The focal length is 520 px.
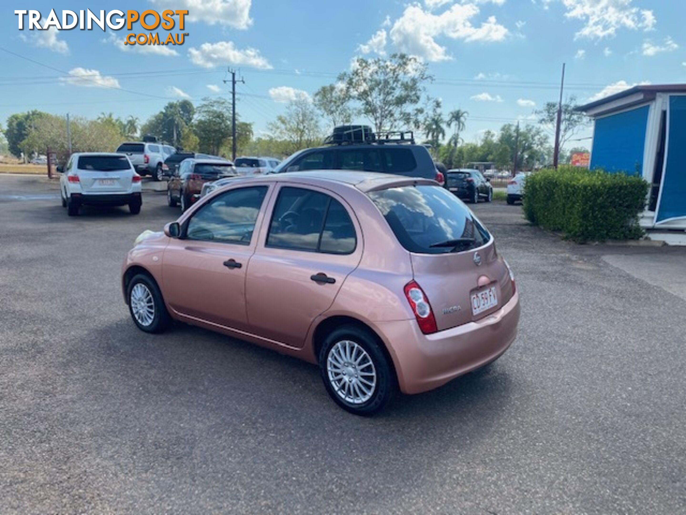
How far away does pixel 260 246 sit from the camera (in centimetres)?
409

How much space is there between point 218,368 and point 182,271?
933 millimetres

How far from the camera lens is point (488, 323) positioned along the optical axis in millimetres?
3598

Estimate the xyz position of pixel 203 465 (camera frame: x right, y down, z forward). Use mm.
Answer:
(-805, 1192, 2984)

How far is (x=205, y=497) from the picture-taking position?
270 cm

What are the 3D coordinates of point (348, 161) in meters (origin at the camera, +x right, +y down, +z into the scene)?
(0.10, -1.88, 10.15)

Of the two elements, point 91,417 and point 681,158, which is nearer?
point 91,417

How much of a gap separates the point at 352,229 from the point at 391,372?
3.30 ft

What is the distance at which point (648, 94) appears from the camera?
10969 mm

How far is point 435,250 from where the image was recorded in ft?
11.5

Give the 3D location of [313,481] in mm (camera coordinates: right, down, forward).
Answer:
(-162, 1226, 2842)

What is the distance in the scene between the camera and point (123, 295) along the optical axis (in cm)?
535

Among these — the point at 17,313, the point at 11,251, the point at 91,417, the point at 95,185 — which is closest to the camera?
the point at 91,417

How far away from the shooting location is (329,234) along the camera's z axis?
3.75 meters

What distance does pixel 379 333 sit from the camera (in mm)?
3340

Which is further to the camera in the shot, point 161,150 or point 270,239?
point 161,150

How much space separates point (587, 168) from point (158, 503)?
14247 millimetres

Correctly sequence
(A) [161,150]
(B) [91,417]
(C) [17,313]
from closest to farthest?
(B) [91,417] < (C) [17,313] < (A) [161,150]

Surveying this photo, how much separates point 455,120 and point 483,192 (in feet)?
178

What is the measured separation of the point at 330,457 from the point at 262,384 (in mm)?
1147

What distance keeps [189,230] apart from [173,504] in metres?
2.65

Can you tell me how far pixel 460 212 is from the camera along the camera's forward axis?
4.07 m

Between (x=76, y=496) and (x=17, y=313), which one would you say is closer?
(x=76, y=496)
